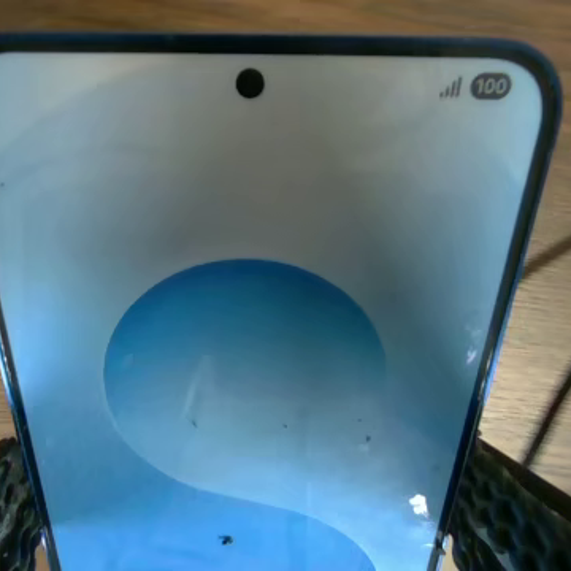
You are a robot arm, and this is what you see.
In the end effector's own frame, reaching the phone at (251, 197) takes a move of 0.0 inches right, 2.1 inches up and 0.3 inches back.
